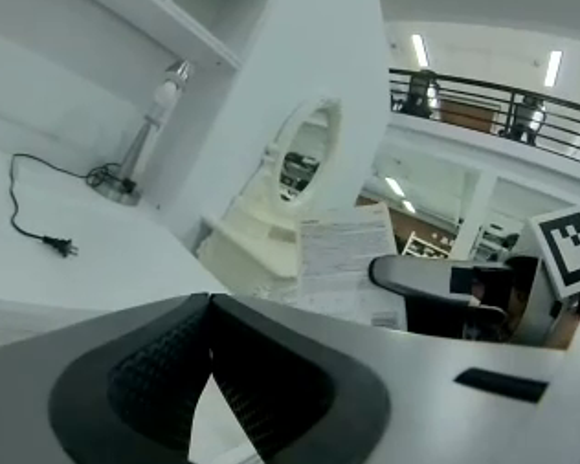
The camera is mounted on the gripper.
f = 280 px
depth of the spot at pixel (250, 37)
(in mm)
roughly 652 mm
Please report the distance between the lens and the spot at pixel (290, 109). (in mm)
roughly 1261 mm
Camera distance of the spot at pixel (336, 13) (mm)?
roughly 1203 mm
